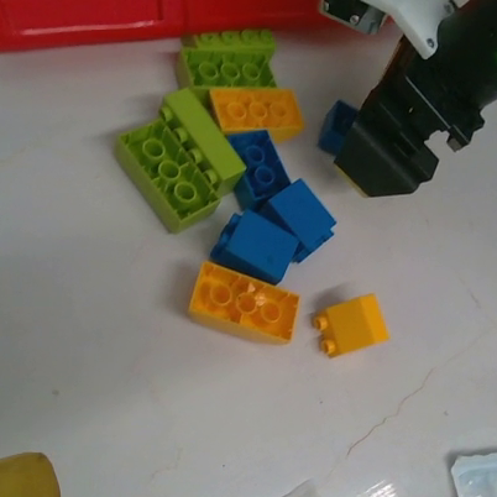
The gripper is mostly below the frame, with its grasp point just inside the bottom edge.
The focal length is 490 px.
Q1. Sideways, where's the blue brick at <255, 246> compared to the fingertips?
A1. 2.3cm left

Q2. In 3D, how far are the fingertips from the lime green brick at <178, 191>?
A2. roughly 23.5cm

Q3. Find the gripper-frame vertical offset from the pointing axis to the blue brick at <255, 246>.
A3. 2.6cm down

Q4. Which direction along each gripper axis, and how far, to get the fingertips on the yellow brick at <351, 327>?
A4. 3.6cm right, 7.9cm down, 20.0cm forward

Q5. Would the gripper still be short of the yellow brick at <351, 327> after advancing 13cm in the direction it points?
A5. yes

